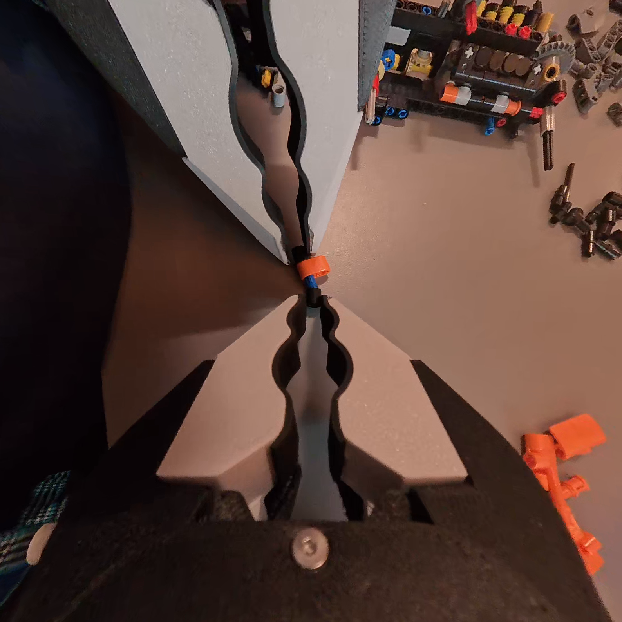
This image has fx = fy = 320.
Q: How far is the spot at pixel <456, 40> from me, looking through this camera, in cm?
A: Approximately 18.5 cm.
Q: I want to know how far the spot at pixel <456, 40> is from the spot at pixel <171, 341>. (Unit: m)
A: Approximately 0.222 m.
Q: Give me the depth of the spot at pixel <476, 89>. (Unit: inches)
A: Approximately 7.5 in.
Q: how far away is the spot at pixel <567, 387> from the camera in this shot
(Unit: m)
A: Approximately 0.160 m.
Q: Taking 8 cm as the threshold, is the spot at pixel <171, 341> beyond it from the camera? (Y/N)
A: Y.
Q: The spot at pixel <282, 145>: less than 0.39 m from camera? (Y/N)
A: Y.
